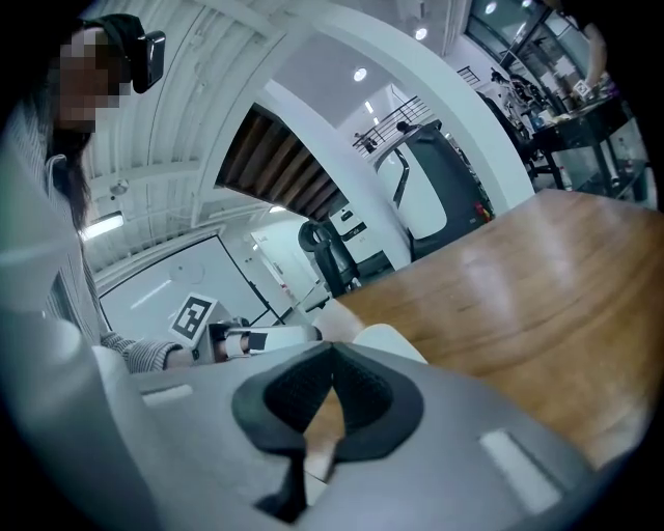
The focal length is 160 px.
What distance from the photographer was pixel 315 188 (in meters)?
2.526

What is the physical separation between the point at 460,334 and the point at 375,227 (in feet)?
3.468

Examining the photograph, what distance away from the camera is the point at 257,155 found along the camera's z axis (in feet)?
5.766

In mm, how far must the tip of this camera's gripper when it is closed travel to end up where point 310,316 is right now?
3216

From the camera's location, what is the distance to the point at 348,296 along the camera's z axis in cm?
66.9

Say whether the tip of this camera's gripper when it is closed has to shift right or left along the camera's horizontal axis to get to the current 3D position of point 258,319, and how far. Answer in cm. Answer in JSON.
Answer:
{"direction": "left", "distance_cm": 65.0}

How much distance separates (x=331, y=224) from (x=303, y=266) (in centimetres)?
220.8

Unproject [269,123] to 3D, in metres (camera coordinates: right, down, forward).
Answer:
(-0.782, -1.711, 1.464)

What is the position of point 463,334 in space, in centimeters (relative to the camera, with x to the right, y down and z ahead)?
(19.3, 10.5, 18.1)

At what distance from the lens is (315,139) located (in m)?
1.129

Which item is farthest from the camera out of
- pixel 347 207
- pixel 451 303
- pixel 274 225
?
pixel 274 225

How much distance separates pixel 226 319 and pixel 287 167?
8.235 ft

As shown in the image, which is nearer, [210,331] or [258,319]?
[210,331]

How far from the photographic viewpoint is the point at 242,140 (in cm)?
149.4

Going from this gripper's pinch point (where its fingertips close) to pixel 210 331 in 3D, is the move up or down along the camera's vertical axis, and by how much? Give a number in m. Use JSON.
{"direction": "down", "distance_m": 0.025}

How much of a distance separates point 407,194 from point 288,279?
9.931 feet

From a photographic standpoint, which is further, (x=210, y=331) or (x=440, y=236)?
(x=440, y=236)

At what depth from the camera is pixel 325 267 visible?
734mm

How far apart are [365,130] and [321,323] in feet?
23.111

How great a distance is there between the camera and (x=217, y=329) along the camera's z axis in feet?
0.503

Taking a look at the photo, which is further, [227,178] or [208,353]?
[227,178]

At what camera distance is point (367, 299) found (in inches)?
20.13

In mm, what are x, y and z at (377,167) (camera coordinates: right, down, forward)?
(395, -860, 1250)

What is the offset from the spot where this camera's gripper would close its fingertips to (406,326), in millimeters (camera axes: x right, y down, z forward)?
(153, 73, 179)

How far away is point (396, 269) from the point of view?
1.202 meters

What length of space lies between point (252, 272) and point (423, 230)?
10.113 ft

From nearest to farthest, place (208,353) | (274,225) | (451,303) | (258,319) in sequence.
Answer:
(208,353) < (451,303) < (258,319) < (274,225)
